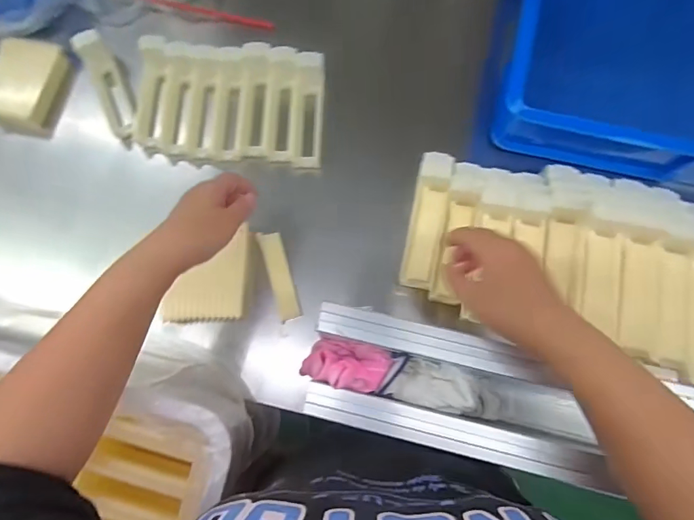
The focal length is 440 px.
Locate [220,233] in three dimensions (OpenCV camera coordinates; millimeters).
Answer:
(-107, -22, 362)

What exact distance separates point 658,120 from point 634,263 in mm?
493

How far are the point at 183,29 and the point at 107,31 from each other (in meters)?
0.11

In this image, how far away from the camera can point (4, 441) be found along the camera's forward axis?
0.27 m

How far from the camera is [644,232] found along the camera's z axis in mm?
466

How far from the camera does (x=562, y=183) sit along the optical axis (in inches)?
19.88

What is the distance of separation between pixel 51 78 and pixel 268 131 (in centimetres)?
32.0

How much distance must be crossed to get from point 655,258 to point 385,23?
1.96 meters

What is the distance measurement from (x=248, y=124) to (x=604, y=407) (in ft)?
1.66

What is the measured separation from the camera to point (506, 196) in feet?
1.53

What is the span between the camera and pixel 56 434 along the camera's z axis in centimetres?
29.2

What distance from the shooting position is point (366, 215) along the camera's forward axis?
79.2 cm

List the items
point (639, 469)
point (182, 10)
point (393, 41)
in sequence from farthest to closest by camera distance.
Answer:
point (393, 41), point (182, 10), point (639, 469)

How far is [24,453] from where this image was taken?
0.908 feet

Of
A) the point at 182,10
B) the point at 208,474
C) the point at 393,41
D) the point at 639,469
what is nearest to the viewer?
the point at 639,469

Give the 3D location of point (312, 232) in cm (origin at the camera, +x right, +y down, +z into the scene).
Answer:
(-6.1, -4.7, 75.4)

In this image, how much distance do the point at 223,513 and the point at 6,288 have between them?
1.486 ft

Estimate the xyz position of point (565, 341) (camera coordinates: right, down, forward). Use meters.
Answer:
(0.158, 0.059, 0.324)

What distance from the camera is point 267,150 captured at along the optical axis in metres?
0.57

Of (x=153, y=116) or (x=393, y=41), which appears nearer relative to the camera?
(x=153, y=116)

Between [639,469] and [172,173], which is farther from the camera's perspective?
[172,173]

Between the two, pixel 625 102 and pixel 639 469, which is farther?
pixel 625 102

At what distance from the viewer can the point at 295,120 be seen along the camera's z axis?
0.58 m
